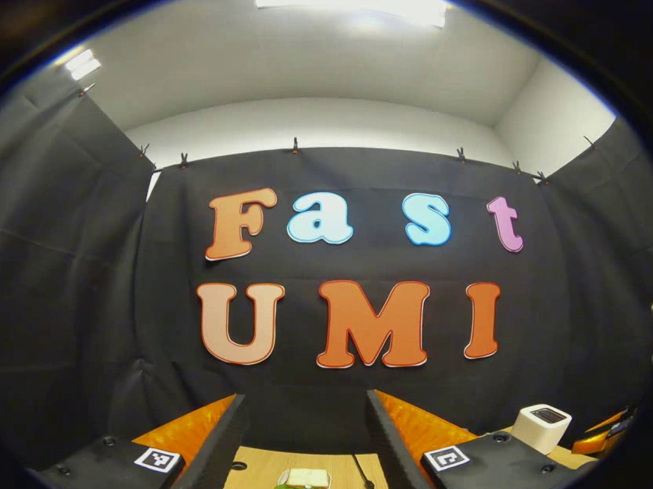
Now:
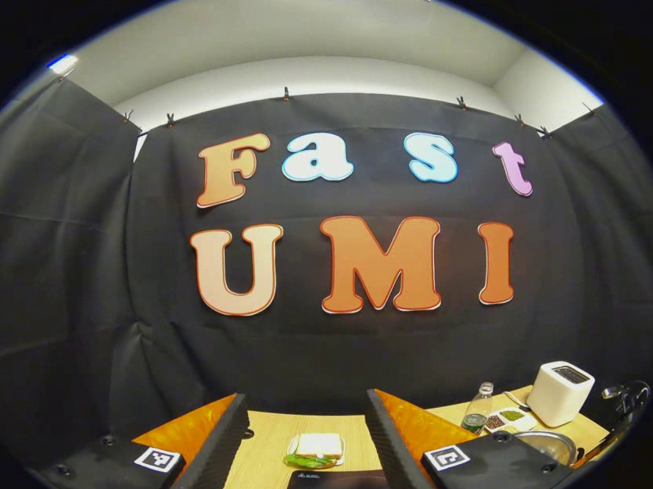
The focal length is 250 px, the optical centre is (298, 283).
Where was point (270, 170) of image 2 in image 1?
[276, 229]
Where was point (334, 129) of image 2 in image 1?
[338, 188]
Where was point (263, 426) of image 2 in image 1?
[255, 461]
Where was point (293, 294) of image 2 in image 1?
[290, 349]
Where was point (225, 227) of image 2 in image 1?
[231, 282]
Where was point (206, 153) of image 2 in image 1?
[217, 204]
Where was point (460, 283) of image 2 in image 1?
[446, 341]
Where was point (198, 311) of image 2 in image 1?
[199, 355]
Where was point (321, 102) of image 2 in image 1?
[328, 158]
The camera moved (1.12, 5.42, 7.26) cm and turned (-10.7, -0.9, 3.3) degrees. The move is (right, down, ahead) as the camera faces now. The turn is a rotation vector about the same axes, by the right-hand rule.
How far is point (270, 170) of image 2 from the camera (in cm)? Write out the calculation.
Match in image 1: (276, 229)
Lens distortion: too large to triangulate
Estimated depth ≈ 77.8 cm
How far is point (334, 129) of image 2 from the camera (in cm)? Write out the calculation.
Match in image 1: (338, 188)
Lens distortion: too large to triangulate
Estimated depth ≈ 74.3 cm
